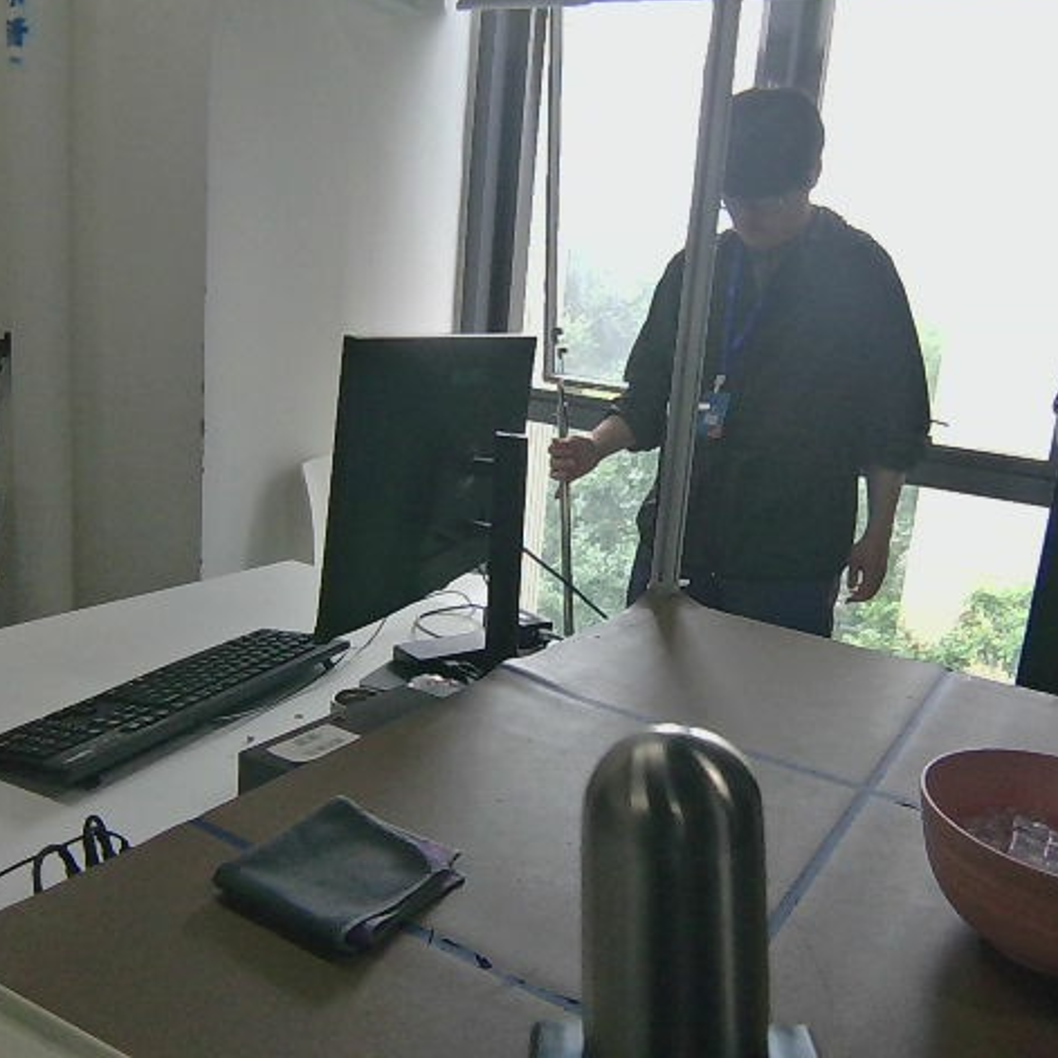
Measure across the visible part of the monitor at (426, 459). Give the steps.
Real span ≈ 31.1 cm
Endpoints: (419, 598), (434, 336)
Span in the image = √((434 − 419)² + (598 − 336)²) = 262 px
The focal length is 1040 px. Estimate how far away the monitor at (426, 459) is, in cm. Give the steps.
Distance = focal length × real span ÷ span in the image = 1040 × 31.1 ÷ 262 = 123.5 cm
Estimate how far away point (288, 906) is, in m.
0.66
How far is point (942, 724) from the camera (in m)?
1.12
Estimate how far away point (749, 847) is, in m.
0.13
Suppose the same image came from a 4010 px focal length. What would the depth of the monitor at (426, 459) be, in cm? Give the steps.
Distance = focal length × real span ÷ span in the image = 4010 × 31.1 ÷ 262 = 476.0 cm
